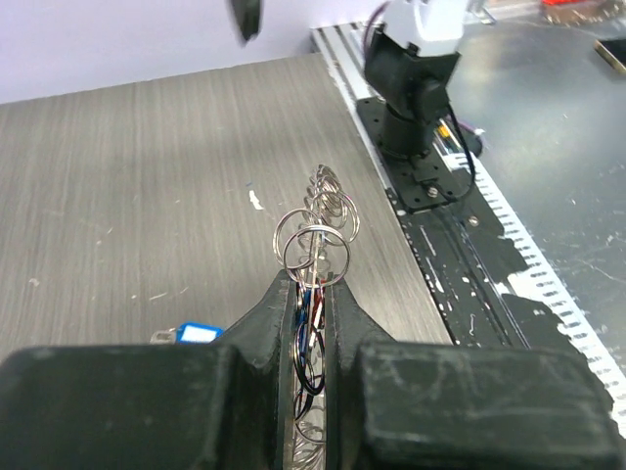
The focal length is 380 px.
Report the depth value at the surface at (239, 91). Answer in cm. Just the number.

57.0

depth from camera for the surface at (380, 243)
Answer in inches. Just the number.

16.4

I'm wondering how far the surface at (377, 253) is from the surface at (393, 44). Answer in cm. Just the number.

20.6

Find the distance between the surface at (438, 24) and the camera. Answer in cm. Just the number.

33.2

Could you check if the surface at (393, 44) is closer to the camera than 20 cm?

Nope.

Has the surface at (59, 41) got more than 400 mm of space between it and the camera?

Yep.

